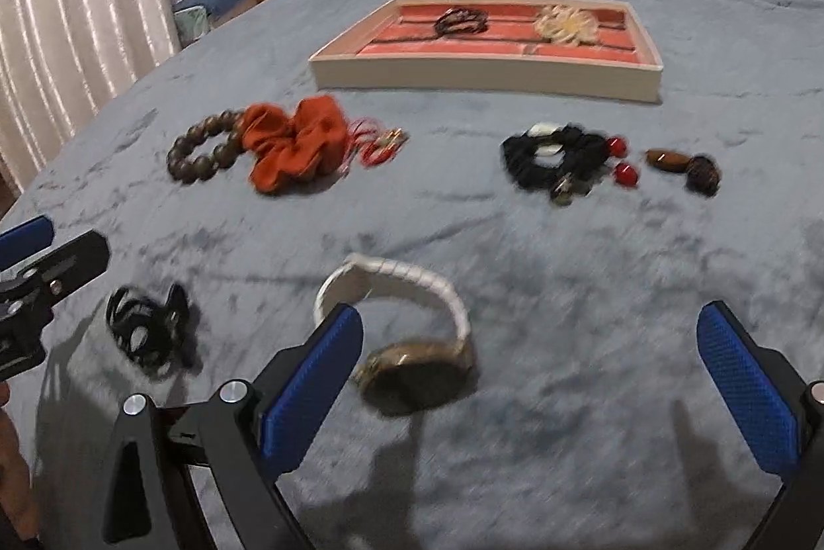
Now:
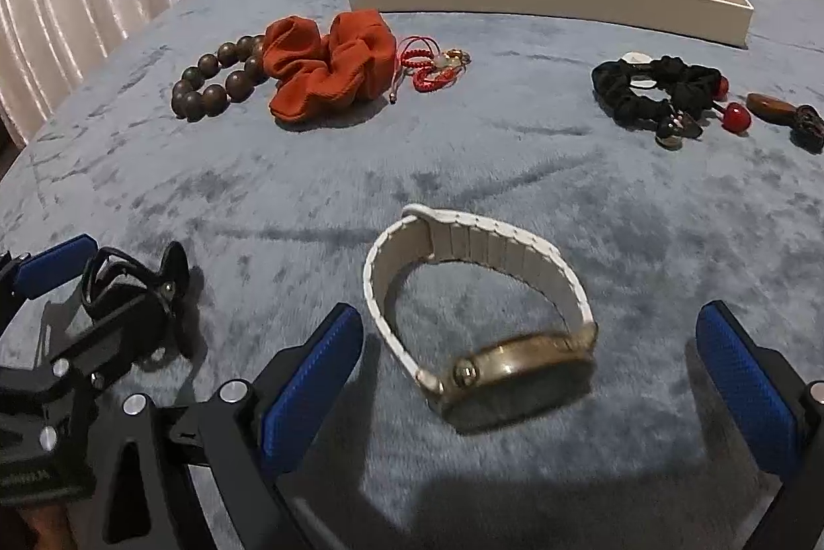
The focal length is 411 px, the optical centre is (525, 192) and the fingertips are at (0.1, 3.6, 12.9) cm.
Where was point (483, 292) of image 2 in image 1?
[403, 318]
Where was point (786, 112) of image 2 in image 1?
[679, 164]
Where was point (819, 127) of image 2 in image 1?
[711, 174]
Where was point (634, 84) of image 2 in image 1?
[539, 152]
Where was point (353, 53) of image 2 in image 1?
[312, 138]
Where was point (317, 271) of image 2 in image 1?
[287, 305]
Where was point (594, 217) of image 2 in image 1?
[487, 264]
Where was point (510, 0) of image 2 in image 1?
[447, 78]
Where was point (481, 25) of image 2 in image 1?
[421, 102]
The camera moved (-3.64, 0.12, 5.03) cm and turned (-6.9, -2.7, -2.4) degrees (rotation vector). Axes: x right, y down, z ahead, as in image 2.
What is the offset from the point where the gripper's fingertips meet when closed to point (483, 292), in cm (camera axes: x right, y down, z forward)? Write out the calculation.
Same point in image 1: (403, 318)
Lens distortion: too large to triangulate
Depth by eye ≈ 13.7 cm
Right of the camera = (x - centre x) × depth / focal length = (483 - 525) × 13.7 / 411 = -1.4 cm
Down from the camera = (y - centre y) × depth / focal length = (292 - 192) × 13.7 / 411 = 3.3 cm
Offset = (right, down, depth) - fingertips = (-1.4, 3.3, 13.7) - (0.1, 3.6, 12.9) = (-1.5, -0.3, 0.8) cm
If I closed now, would that point be between the fingertips? maybe
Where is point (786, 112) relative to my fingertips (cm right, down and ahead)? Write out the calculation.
Same point in image 1: (679, 164)
Lens distortion: too large to triangulate
Depth by eye ≈ 20.7 cm
Right of the camera ≈ 15.7 cm
Down from the camera ≈ -4.8 cm
Offset = (right, down, depth) - fingertips = (15.7, -4.8, 20.7) - (0.1, 3.6, 12.9) = (15.6, -8.4, 7.8) cm
If I closed now, would that point be between the fingertips? no
